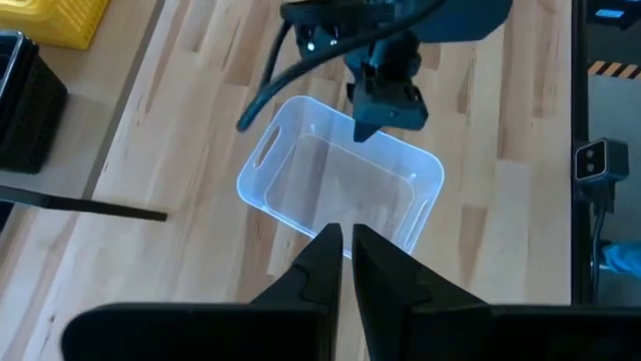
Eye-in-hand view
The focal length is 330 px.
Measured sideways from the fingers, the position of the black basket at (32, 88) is 0.252 meters left.
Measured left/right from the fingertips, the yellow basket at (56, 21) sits 0.247 meters left.
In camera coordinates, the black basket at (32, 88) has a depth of 0.267 meters.
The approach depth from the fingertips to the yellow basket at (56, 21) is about 0.219 meters.
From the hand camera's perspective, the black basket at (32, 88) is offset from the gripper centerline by 0.038 meters up.
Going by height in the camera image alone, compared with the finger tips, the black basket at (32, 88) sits higher.
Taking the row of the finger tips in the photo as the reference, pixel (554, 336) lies below it.
